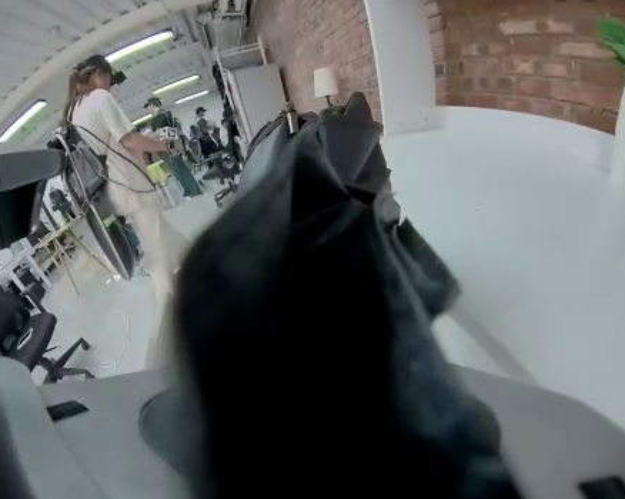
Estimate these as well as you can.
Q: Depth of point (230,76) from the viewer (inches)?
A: 75.0in
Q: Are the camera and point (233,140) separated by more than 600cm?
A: No
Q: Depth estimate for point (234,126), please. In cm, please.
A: 250.9cm
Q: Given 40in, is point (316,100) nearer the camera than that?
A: No
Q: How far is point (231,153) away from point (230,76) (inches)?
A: 36.7in
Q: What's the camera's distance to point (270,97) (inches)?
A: 85.5in
